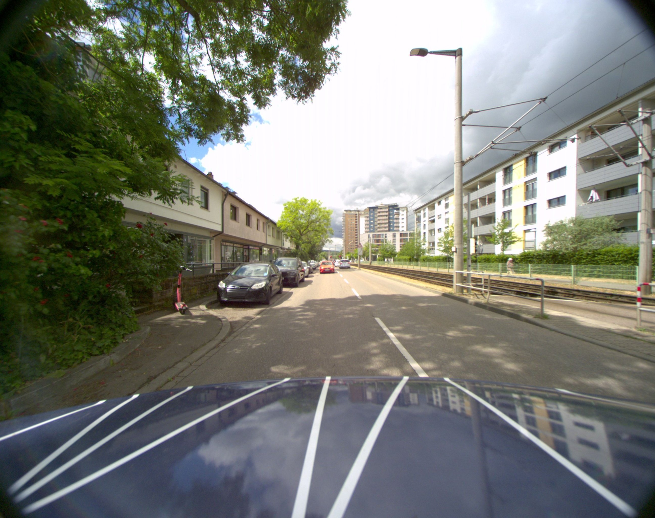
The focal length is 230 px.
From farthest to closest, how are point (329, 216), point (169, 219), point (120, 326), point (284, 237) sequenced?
1. point (284, 237)
2. point (329, 216)
3. point (169, 219)
4. point (120, 326)

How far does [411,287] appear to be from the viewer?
40.9 ft

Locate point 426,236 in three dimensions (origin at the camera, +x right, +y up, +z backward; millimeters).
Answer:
(22202, 5611, -52310)

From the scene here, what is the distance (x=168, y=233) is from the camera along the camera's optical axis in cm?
1156

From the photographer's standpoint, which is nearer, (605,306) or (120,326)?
(120,326)

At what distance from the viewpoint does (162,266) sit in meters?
3.82

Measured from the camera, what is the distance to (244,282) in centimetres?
803

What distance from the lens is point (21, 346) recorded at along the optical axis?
2725 mm

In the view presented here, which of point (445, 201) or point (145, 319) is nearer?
point (145, 319)

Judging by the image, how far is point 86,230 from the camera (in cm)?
277

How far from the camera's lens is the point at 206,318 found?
6352mm

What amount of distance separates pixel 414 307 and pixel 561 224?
64.7 feet

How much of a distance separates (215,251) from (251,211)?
675 centimetres

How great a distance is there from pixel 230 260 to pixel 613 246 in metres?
27.5

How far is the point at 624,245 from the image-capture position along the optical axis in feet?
53.7

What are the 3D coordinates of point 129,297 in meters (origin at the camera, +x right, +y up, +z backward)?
(-3.51, -0.62, -4.04)

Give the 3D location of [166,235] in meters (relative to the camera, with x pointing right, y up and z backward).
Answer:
(-8.68, 1.37, -12.30)

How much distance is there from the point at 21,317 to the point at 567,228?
27192mm

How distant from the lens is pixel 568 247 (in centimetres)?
1663

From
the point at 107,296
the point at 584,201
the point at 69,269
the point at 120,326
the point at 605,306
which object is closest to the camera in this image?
the point at 69,269

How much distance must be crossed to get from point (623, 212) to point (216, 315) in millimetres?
28374

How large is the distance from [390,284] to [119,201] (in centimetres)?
1384

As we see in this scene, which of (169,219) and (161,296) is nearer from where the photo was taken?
(161,296)
